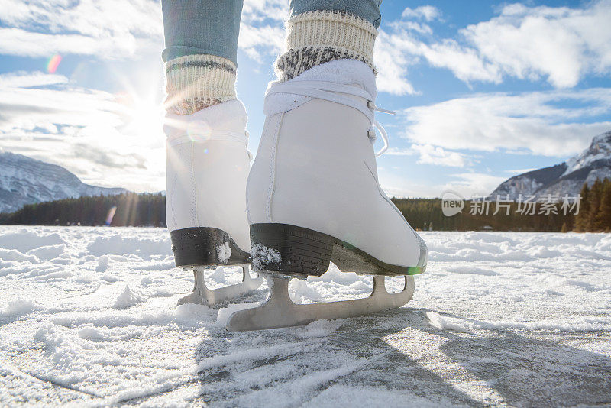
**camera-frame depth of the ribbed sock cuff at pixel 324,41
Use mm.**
About 500 mm

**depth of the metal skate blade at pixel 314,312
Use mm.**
About 488 mm

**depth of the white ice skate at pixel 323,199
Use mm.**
About 485 mm

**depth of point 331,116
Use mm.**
About 498 mm

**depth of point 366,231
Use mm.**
About 508 mm

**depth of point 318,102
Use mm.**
About 498 mm

